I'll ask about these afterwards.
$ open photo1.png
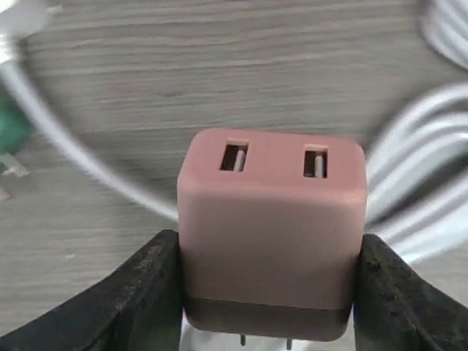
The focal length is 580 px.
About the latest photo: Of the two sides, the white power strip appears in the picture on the left.
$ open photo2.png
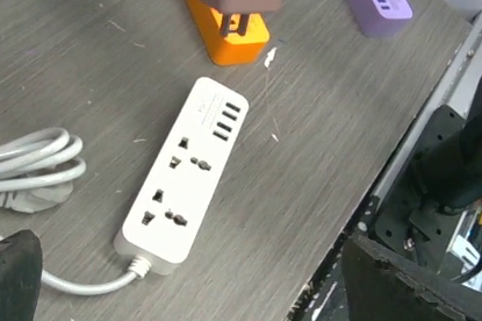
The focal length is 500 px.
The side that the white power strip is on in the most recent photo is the left.
